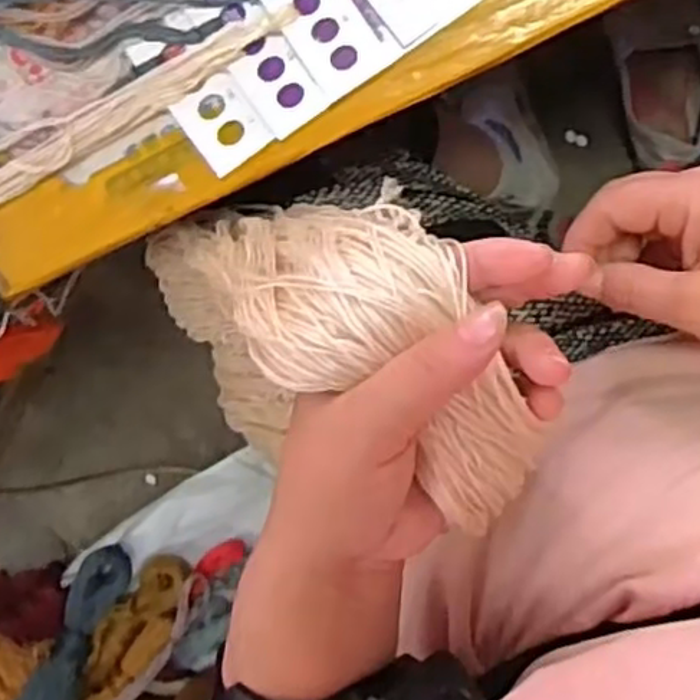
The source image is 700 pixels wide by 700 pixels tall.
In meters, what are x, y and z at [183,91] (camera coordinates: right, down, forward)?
(-0.071, -0.110, 0.378)

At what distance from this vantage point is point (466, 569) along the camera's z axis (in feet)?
1.217

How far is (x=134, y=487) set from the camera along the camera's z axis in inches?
41.51

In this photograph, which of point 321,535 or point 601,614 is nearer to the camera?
point 321,535

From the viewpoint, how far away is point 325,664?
30.8cm

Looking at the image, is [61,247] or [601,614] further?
[61,247]

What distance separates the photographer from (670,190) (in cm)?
31.3

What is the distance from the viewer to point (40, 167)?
15.16 inches

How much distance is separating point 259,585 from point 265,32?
0.219 meters

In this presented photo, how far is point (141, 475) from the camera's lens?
1.047 meters

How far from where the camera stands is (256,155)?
38.0 cm

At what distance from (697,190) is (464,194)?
8.78 inches

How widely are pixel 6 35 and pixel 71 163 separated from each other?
0.201ft

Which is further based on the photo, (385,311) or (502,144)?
(502,144)

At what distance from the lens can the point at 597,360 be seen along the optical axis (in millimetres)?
400

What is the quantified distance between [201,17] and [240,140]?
5.2 centimetres

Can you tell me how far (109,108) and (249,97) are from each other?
5.9 centimetres

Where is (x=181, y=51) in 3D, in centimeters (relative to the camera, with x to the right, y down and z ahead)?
(-7.1, -12.6, 37.3)

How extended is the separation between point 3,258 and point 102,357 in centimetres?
63.1

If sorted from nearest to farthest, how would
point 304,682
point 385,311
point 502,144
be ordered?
point 385,311 → point 304,682 → point 502,144

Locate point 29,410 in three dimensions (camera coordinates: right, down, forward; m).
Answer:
(-0.373, 0.069, 1.065)

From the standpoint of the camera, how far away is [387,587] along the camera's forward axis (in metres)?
0.307

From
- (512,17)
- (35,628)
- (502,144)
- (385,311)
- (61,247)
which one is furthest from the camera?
(35,628)
